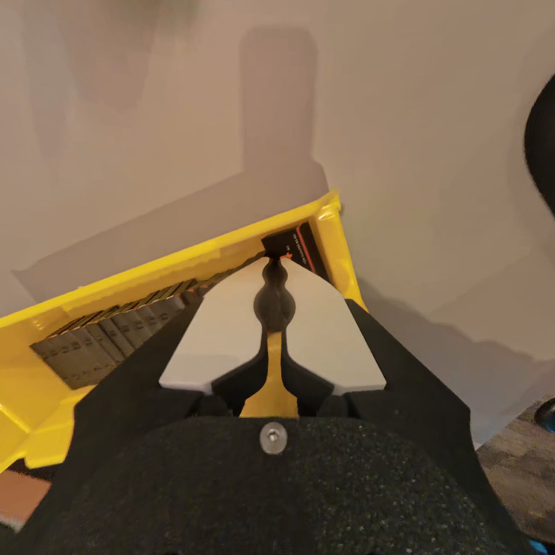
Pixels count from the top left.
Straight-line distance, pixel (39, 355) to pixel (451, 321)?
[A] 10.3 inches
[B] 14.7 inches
B

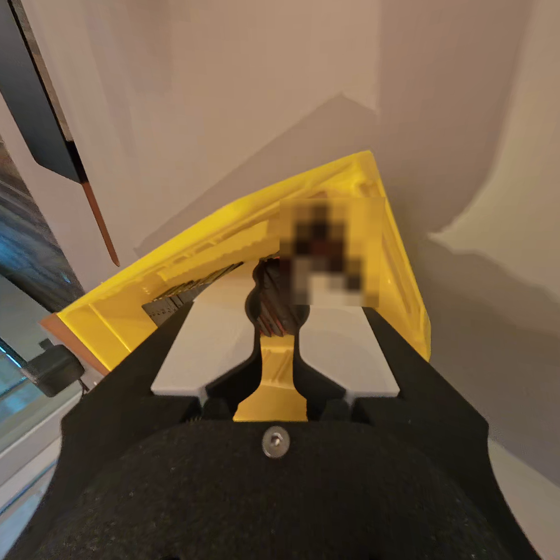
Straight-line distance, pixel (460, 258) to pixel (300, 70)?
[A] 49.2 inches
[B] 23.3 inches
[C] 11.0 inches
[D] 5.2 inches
D

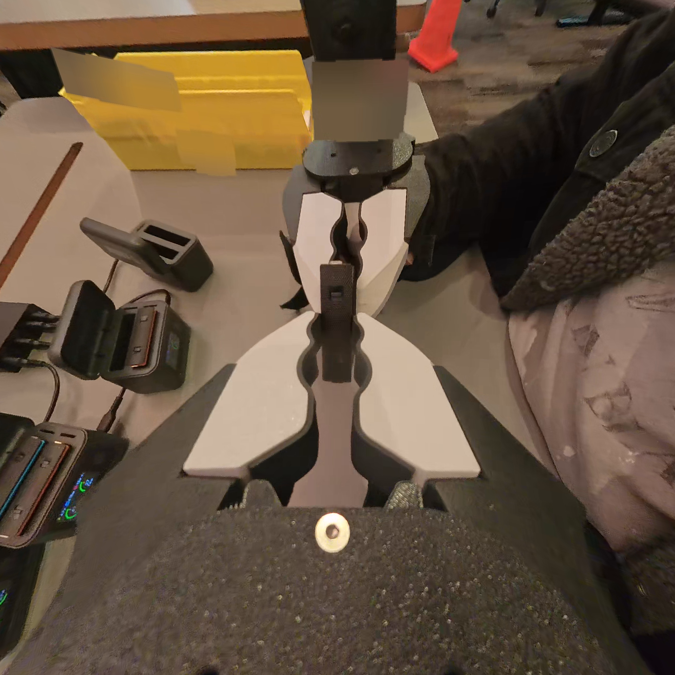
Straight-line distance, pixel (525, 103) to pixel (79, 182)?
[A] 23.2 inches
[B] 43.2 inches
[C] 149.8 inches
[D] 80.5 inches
A

